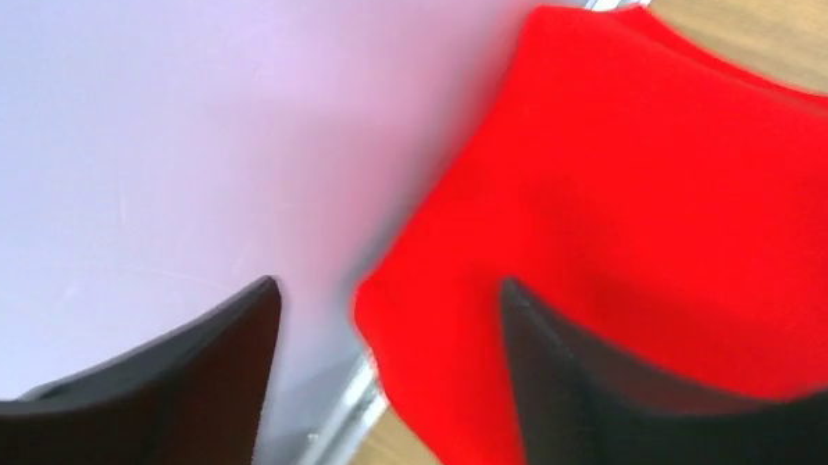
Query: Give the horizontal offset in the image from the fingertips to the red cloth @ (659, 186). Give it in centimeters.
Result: My estimate is 10.6 cm right.
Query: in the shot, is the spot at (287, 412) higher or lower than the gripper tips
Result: In the shot, the spot at (287, 412) appears lower than the gripper tips.
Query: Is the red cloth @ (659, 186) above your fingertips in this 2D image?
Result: Yes.
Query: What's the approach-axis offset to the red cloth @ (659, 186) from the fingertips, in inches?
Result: Close to 2.7 in.
